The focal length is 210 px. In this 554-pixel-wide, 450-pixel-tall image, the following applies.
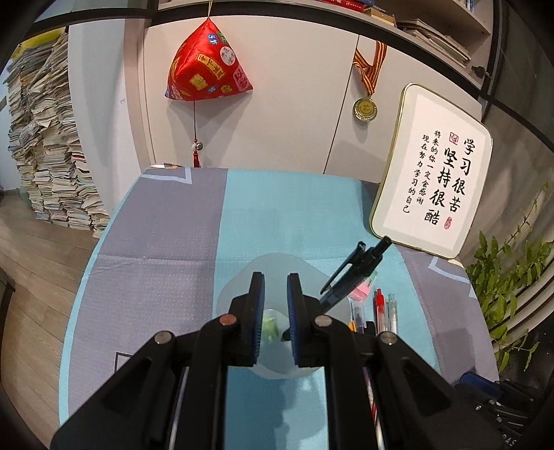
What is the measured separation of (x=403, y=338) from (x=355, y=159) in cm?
51.3

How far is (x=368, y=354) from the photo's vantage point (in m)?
0.063

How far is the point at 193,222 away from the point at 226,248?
6.3cm

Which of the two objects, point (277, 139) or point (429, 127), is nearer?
point (429, 127)

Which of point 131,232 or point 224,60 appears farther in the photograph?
point 224,60

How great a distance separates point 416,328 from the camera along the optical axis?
0.193 metres

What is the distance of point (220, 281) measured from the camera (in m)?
0.213

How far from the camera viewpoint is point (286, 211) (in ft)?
0.990

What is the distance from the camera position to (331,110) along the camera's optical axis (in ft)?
1.536

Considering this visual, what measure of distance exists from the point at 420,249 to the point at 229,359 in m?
0.322

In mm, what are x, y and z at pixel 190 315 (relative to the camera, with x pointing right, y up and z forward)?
(-86, -87, 182)

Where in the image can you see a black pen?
(357, 270)

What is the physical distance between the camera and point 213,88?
1.118 ft

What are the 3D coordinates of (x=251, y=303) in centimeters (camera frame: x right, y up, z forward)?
(-1.2, -3.4, 8.8)

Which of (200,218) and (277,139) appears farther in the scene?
(277,139)

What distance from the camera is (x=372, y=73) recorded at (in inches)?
14.88

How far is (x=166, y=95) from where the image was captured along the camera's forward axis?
39.0cm

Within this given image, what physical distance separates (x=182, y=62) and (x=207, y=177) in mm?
217

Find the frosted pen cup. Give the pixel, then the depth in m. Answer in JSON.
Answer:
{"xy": [277, 273], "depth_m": 0.136}

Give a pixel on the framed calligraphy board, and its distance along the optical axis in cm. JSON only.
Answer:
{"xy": [433, 173], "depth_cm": 23.9}
